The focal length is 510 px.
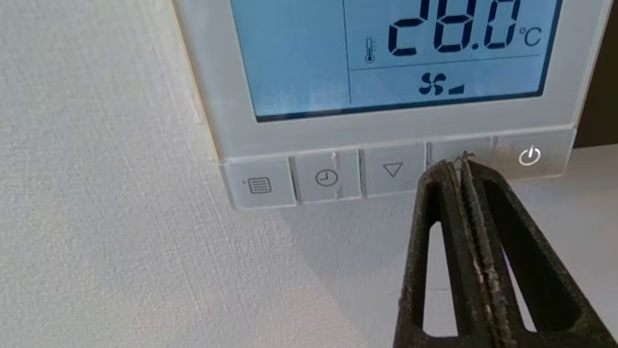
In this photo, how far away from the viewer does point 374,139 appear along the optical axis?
125mm

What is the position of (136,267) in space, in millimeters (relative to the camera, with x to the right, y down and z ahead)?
(-54, 30, 172)

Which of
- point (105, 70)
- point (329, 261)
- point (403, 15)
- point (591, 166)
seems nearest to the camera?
point (403, 15)

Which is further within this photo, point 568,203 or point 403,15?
point 568,203

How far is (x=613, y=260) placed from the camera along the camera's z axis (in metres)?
0.18

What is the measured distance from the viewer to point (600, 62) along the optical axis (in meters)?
0.12

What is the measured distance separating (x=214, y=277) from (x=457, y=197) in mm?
97

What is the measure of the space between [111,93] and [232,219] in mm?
50

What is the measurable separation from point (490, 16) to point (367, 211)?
0.08m

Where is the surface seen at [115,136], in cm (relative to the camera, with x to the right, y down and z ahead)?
(-4.9, -0.9, 14.3)

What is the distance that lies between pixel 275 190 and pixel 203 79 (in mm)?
34

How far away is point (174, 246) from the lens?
0.17 metres

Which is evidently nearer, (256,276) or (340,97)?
(340,97)

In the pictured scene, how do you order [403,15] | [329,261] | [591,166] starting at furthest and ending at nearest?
[329,261]
[591,166]
[403,15]

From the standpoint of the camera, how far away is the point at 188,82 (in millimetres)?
134

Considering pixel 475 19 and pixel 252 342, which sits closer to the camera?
pixel 475 19

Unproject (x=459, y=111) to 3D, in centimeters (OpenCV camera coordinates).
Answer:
(3.6, -1.5, 12.0)

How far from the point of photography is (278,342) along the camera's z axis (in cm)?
20.2

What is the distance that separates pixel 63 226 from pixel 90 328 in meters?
0.05

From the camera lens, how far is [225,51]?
0.11 meters

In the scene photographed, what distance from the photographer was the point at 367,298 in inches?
7.46

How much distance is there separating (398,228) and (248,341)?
77mm

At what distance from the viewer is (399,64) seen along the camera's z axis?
113mm
